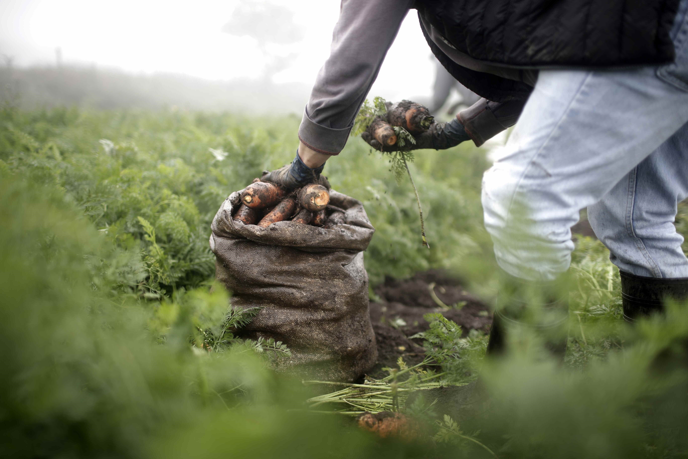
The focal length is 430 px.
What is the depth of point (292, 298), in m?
0.994
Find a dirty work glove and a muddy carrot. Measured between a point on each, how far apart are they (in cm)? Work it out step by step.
Dirty work glove: pixel (428, 137), depth ≈ 109.0 cm
Muddy carrot: pixel (262, 195), depth ≈ 108.5 cm
Gap across the image ≈ 44.6 cm
Depth gap = 109.0 − 108.5 = 0.5 cm
Total distance = √(gap across the image² + depth gap²) = √(44.6² + 0.5²) = 44.6 cm
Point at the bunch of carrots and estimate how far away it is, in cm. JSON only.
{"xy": [287, 206], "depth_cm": 109.5}
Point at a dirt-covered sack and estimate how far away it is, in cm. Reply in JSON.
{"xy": [302, 287], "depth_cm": 100.2}
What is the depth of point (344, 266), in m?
1.038
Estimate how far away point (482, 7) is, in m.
0.708
